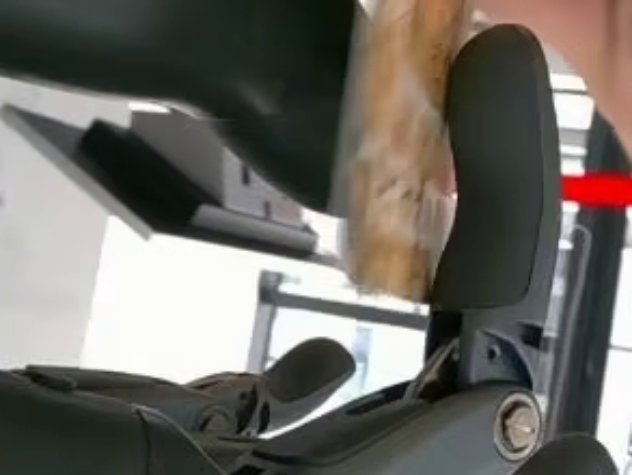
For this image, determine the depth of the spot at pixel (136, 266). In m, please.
3.095 metres

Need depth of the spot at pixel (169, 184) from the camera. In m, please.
1.197 metres

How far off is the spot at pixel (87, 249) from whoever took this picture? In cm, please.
293.8 centimetres

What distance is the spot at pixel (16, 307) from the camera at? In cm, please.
302.0 centimetres

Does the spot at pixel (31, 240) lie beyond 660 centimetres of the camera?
no

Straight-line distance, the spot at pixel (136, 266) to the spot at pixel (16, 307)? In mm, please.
379 millimetres

